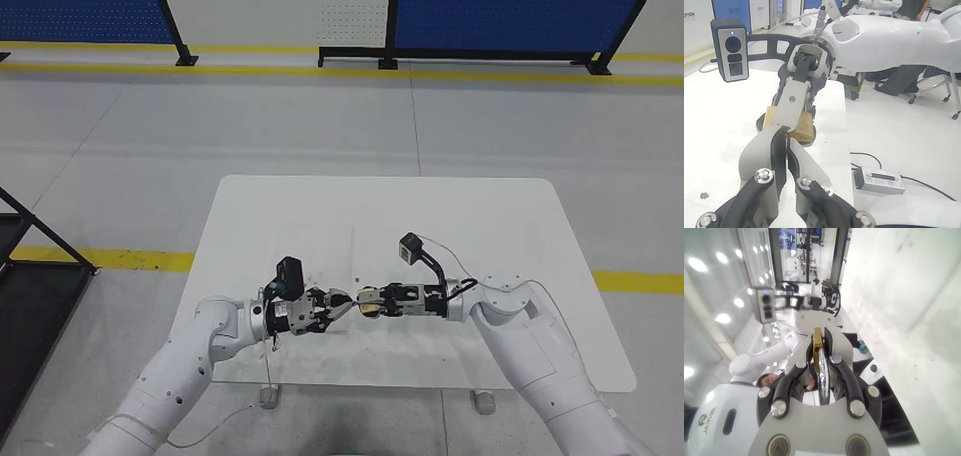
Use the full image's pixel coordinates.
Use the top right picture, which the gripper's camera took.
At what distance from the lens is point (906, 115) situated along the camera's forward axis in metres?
2.02

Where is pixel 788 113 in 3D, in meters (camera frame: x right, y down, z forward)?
(-0.028, -0.001, 0.133)

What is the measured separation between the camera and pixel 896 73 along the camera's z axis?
2.35 metres

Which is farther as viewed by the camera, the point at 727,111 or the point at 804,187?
the point at 727,111

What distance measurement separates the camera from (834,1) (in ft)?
0.58

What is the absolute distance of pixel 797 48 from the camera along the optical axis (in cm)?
18.8

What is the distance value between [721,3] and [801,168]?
3.97m

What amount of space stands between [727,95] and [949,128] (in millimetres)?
2267

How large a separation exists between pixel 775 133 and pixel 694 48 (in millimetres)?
3242

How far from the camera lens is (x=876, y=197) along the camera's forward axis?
0.96 m

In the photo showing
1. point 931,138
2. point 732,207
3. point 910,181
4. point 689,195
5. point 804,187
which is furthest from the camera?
point 931,138

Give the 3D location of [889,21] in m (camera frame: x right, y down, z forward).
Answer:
(0.117, -0.164, 0.330)

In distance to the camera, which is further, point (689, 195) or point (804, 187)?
point (689, 195)

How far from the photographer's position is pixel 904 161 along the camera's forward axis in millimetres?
1351

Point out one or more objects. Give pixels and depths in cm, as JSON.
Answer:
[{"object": "brass lock", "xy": [804, 129], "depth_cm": 14.0}]

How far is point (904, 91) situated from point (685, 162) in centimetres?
268.5

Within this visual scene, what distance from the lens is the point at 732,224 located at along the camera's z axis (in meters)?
0.05

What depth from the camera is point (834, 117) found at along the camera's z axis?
0.47 meters
